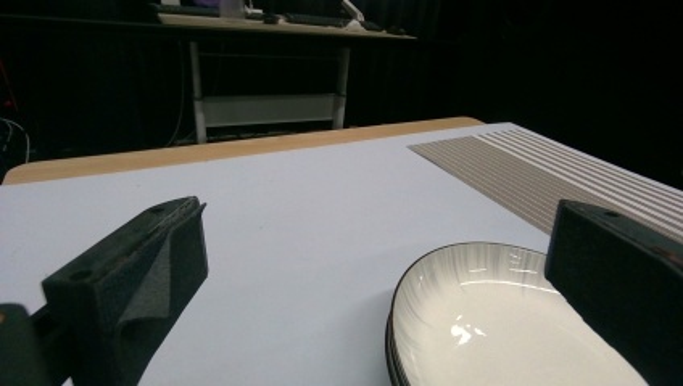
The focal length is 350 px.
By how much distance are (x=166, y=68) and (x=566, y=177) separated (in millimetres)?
1622

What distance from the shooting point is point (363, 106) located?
2.08 meters

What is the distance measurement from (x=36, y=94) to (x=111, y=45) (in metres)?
0.38

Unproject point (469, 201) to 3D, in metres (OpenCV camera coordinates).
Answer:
(0.150, 0.010, 0.411)

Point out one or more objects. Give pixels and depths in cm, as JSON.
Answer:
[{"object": "plates", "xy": [498, 320], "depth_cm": 24.4}]

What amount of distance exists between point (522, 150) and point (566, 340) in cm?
40.7

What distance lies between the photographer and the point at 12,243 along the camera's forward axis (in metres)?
0.28

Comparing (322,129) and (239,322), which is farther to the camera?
(322,129)

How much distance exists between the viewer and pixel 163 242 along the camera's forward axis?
7.1 cm

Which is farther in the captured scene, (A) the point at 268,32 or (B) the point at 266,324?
(A) the point at 268,32

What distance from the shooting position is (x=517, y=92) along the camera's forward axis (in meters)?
1.21

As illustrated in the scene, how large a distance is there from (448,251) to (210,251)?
0.19 meters

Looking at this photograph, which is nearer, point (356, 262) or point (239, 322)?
point (239, 322)

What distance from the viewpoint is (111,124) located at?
1.44 metres

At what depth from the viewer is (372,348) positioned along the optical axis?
0.753 feet

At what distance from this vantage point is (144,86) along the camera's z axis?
1463 mm

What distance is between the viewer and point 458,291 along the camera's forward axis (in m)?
0.25

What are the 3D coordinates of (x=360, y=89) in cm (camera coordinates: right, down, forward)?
(10.4, -60.0, 200.7)
